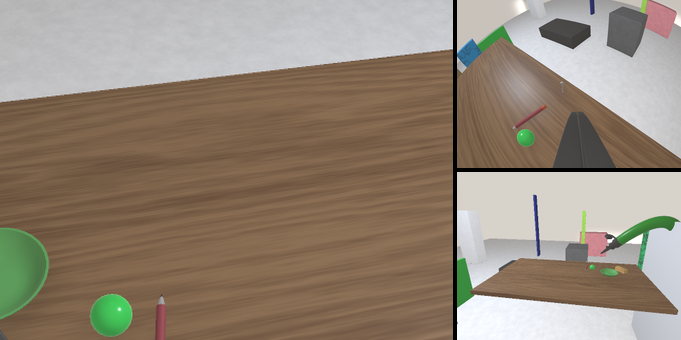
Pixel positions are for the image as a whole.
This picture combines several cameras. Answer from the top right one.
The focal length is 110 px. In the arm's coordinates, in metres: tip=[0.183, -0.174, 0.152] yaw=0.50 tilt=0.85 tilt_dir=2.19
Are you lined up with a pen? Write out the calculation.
Pen: at (529, 117)
Where the gripper would land if lowered straight down: (580, 128)
Offset right in the image ≈ -0.129 m
Offset up in the image ≈ 0.025 m
Image right, in the arm's axes = (cos(yaw), sin(yaw)) = (cos(0.50), sin(0.50)) = (0.878, 0.479)
Image up, in the arm's axes = (-sin(yaw), cos(yaw)) = (-0.479, 0.878)
Move = offset right * image right + offset up * image up = -0.129 * (0.878, 0.479) + 0.025 * (-0.479, 0.878) = (-0.125, -0.040) m
Goal = tip + move = (0.183, -0.174) + (-0.125, -0.040) = (0.058, -0.214) m
Distance to move = sqrt((-0.125)^2 + (-0.040)^2) = 0.131 m
Lined up (within 0.02 m)? 0.131 >= 0.02, so no
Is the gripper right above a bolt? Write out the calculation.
Bolt: at (562, 86)
Where the gripper would land if lowered straight down: (580, 128)
Offset right in the image ≈ -0.046 m
Offset up in the image ≈ 0.115 m
Image right, in the arm's axes = (cos(yaw), sin(yaw)) = (cos(0.50), sin(0.50)) = (0.878, 0.479)
Image up, in the arm's axes = (-sin(yaw), cos(yaw)) = (-0.479, 0.878)
Move = offset right * image right + offset up * image up = -0.046 * (0.878, 0.479) + 0.115 * (-0.479, 0.878) = (-0.095, 0.079) m
Goal = tip + move = (0.183, -0.174) + (-0.095, 0.079) = (0.088, -0.095) m
Distance to move = sqrt((-0.095)^2 + 0.079^2) = 0.124 m
Lined up (within 0.02 m)? 0.124 >= 0.02, so no
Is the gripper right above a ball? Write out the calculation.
Ball: at (525, 137)
Where the gripper would land if lowered straight down: (580, 128)
Offset right in the image ≈ -0.115 m
Offset up in the image ≈ -0.033 m
Image right, in the arm's axes = (cos(yaw), sin(yaw)) = (cos(0.50), sin(0.50)) = (0.878, 0.479)
Image up, in the arm's axes = (-sin(yaw), cos(yaw)) = (-0.479, 0.878)
Move = offset right * image right + offset up * image up = -0.115 * (0.878, 0.479) + (-0.033) * (-0.479, 0.878) = (-0.085, -0.084) m
Goal = tip + move = (0.183, -0.174) + (-0.085, -0.084) = (0.098, -0.258) m
Distance to move = sqrt((-0.085)^2 + (-0.084)^2) = 0.120 m
Lined up (within 0.02 m)? 0.120 >= 0.02, so no
